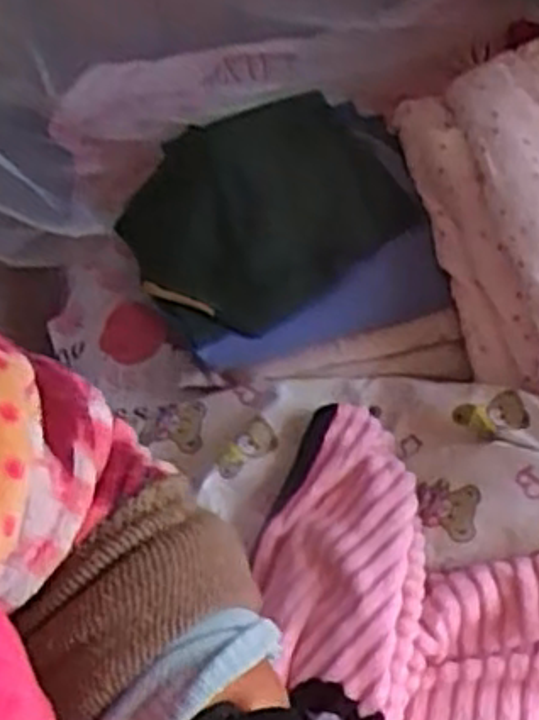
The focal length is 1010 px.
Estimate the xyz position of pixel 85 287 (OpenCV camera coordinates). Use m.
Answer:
(-0.211, -0.081, 1.222)

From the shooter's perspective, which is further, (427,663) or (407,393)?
(407,393)

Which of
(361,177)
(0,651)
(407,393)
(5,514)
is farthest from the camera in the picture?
(361,177)

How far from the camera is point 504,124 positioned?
1.024 meters

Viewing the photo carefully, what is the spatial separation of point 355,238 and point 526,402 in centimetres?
27.6

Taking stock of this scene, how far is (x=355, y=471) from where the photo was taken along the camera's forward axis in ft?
3.044

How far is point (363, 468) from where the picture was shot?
3.045 feet

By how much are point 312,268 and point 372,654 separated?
423 millimetres

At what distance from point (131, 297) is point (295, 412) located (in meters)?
0.292

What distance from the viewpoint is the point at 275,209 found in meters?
1.138

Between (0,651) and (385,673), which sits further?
(385,673)

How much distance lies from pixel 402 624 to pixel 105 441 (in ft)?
1.547

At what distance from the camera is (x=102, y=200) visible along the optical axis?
126.5cm

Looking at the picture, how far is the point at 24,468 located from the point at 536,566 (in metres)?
0.588

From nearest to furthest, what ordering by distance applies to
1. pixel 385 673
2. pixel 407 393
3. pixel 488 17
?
1. pixel 385 673
2. pixel 407 393
3. pixel 488 17

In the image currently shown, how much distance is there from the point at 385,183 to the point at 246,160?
0.525ft

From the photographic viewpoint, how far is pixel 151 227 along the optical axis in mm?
1175

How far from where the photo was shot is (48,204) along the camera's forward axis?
1.098 meters

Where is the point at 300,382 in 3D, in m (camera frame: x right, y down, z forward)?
(0.033, 0.024, 1.032)

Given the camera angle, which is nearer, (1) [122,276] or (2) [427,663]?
(2) [427,663]

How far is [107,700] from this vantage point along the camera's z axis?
38.4cm

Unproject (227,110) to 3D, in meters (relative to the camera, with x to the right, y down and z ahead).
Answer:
(-0.043, -0.271, 1.168)

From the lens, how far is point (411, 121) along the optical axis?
1126 millimetres
